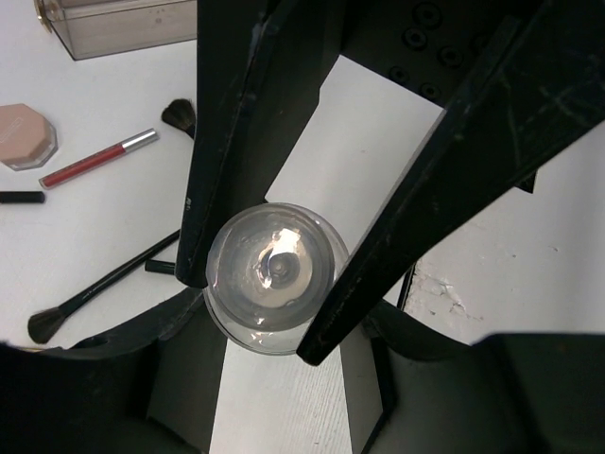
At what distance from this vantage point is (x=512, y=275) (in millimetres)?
445

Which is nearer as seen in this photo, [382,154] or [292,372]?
[292,372]

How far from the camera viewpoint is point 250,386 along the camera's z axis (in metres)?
0.374

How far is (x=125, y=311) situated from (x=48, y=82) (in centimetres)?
28.5

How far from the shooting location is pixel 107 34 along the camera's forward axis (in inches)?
17.74

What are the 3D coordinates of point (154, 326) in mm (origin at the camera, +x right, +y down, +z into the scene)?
(-33, 22, 85)

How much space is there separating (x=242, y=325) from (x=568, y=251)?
52.7 cm

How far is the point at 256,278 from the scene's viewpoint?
0.074 metres

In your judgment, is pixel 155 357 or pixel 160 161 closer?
pixel 155 357

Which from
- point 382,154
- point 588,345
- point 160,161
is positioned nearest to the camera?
point 588,345

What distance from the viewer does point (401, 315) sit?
0.094 metres

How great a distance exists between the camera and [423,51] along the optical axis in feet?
0.296

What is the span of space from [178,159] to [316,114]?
0.178 m

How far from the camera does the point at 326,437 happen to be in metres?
0.371

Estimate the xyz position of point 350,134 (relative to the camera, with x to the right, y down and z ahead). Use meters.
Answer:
(0.065, -0.125, 0.465)

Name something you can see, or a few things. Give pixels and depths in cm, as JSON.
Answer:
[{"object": "red pencil", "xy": [95, 159], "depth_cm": 40.1}, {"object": "pink compact", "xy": [24, 135], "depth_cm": 37.9}, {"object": "bottle", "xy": [274, 274], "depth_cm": 7.4}]

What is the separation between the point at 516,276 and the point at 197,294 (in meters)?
0.449

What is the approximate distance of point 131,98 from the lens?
1.429ft
